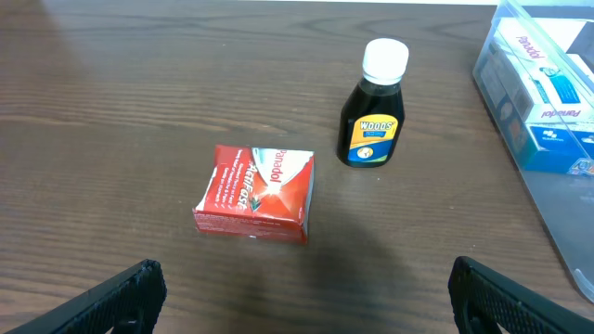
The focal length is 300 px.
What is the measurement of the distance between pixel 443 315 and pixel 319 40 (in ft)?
1.259

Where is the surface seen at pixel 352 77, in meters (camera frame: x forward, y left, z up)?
(0.381, -0.066, 0.114)

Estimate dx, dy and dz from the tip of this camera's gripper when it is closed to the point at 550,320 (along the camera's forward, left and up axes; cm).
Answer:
(-3.7, -5.0, 0.4)

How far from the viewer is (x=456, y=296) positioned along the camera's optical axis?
92 mm

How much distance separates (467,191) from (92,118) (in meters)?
0.394

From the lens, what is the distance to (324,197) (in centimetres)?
26.2

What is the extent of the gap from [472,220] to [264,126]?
21.3 centimetres

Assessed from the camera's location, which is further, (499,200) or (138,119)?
(138,119)

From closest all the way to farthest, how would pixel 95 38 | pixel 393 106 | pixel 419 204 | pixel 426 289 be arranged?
pixel 426 289
pixel 393 106
pixel 419 204
pixel 95 38

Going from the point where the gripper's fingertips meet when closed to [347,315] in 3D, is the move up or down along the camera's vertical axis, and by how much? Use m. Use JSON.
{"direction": "down", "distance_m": 0.065}

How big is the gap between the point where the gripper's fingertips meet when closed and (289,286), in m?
0.128

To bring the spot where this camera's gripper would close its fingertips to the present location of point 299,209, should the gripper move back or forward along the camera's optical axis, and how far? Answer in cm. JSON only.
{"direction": "forward", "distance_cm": 12.3}

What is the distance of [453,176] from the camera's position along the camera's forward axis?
27.6 cm

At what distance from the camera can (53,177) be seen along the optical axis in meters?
0.279

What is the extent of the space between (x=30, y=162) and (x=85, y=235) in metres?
0.121

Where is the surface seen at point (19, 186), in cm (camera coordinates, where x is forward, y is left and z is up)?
(27.3, 25.6, -1.7)

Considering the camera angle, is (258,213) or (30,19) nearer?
(258,213)

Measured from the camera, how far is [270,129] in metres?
0.319

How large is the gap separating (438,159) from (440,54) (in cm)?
20.5

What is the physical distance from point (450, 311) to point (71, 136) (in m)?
0.382

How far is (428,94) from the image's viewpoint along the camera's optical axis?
0.358m

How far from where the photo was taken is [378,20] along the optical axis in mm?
487

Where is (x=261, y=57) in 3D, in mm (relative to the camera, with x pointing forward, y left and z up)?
(413, 53, 150)

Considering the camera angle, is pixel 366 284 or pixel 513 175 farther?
pixel 513 175

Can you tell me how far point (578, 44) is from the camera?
0.329 meters

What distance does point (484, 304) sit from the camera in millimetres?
78

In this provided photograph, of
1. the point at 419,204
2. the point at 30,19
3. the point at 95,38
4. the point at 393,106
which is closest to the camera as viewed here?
the point at 393,106
